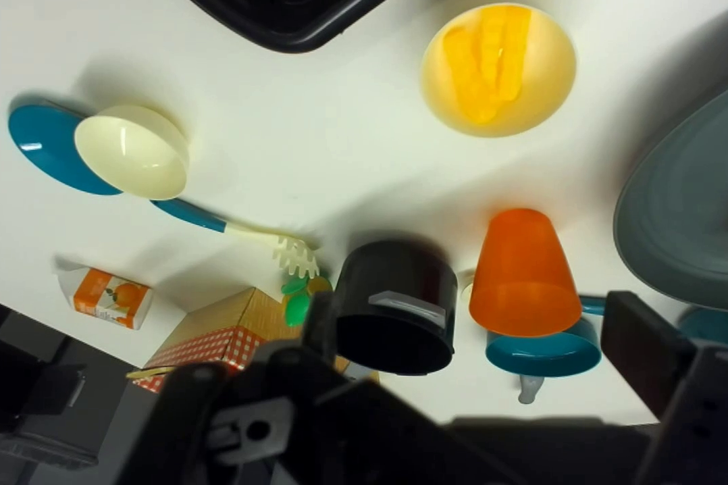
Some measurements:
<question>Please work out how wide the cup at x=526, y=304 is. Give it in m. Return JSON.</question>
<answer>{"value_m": 0.072}</answer>
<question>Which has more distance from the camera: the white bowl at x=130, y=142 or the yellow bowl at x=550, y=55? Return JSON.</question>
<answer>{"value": "white bowl"}</answer>
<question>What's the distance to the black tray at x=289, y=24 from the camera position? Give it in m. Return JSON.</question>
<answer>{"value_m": 0.277}</answer>
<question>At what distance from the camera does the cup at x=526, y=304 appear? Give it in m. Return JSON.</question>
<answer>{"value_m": 0.389}</answer>
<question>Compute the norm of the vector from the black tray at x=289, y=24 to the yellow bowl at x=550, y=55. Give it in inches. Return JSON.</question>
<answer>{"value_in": 5.7}</answer>
